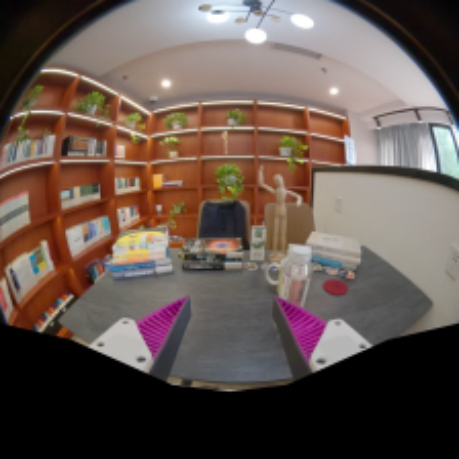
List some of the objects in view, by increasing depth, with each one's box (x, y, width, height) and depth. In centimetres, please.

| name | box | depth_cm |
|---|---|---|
| red round coaster | [324, 279, 24, 16] | 46.2 |
| book | [305, 232, 56, 26] | 60.6 |
| book | [182, 260, 62, 10] | 61.2 |
| wooden mannequin figure | [258, 166, 45, 96] | 62.6 |
| book | [180, 238, 64, 20] | 69.9 |
| chair | [264, 203, 52, 47] | 125.3 |
| chair | [197, 199, 55, 51] | 126.3 |
| green potted plant | [125, 113, 20, 30] | 186.9 |
| green potted plant | [225, 109, 21, 18] | 218.4 |
| green potted plant | [279, 135, 28, 35] | 219.1 |
| green potted plant | [164, 113, 25, 16] | 220.2 |
| green potted plant | [160, 135, 20, 23] | 234.0 |
| green potted plant | [215, 164, 29, 37] | 237.5 |
| wooden bookshelf | [0, 68, 350, 262] | 245.1 |
| green potted plant | [168, 201, 18, 29] | 271.4 |

